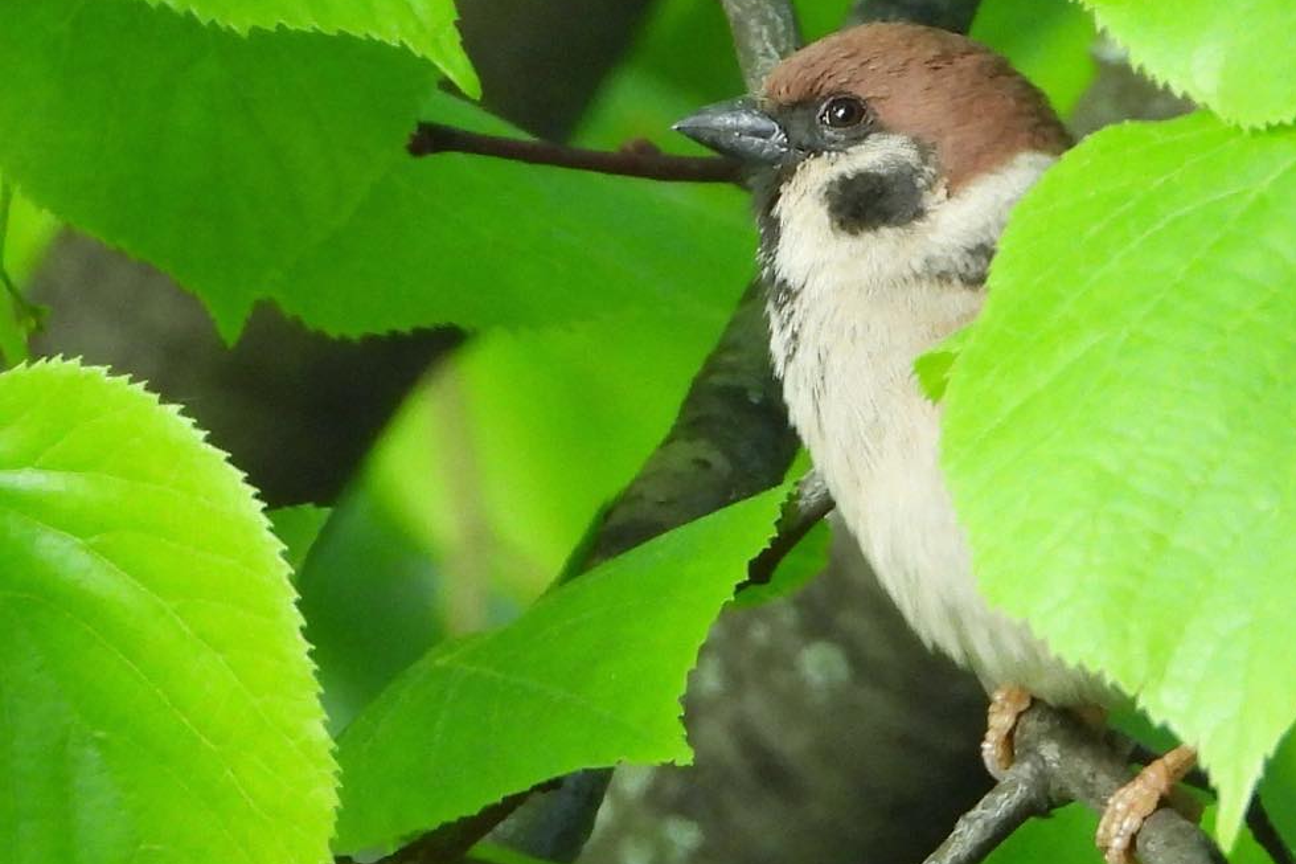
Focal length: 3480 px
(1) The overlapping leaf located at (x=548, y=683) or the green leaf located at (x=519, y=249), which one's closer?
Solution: overlapping leaf
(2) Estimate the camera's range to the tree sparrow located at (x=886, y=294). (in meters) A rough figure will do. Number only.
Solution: 0.35
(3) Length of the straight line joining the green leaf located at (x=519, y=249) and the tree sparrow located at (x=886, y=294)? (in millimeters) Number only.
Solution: 42
